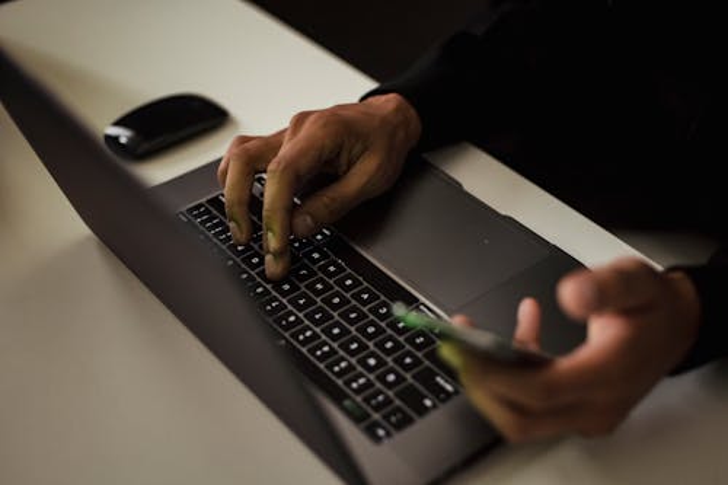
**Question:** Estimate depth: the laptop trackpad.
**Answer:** The distance from the camera to the laptop trackpad comes out to 1109mm.

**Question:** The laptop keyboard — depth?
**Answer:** In this image, the depth of the laptop keyboard is roughly 1032mm.

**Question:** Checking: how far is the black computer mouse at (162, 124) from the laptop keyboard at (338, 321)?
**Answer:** Straight-line distance, the black computer mouse at (162, 124) to the laptop keyboard at (338, 321): 307mm.

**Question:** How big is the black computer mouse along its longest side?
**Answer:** The longest measurement of the black computer mouse is around 107mm.

